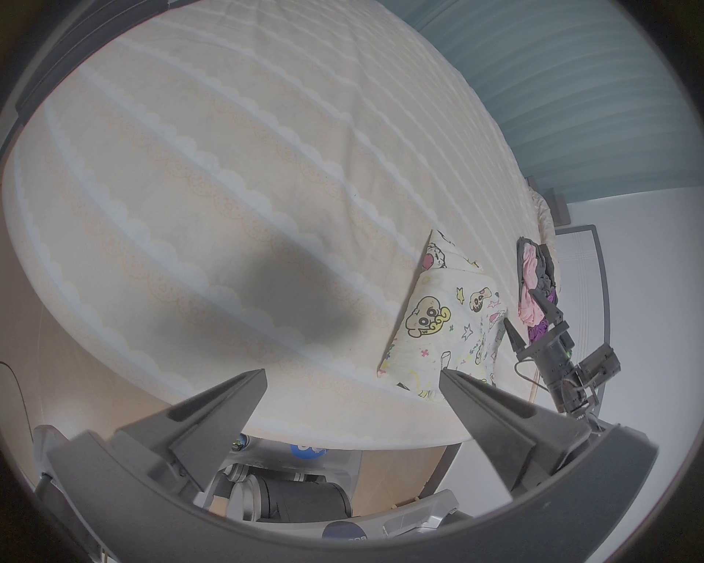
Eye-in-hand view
camera-to-spot at (384, 400) distance (cm): 19.2
the spot at (273, 115) depth estimate (cm): 14.5
range to the spot at (473, 282) (cm): 22.4
distance from the spot at (384, 400) to the spot at (458, 264) (cm): 18.4
sensor-to-spot at (415, 191) distance (cm): 24.2
foreground pick, the spot at (458, 264) vs the spot at (336, 352): spot at (336, 352)
distance from camera to the spot at (228, 327) (cm): 12.3
distance from the spot at (228, 327) to the spot at (273, 115) (cm): 20.3
